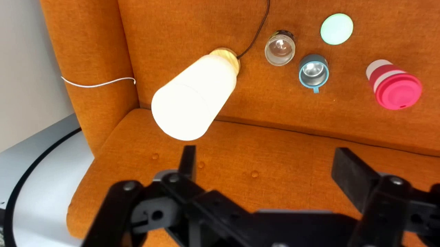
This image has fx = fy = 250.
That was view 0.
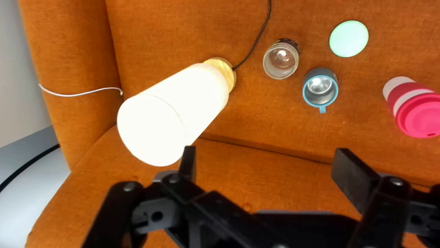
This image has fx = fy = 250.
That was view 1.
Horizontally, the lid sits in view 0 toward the right.
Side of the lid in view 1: right.
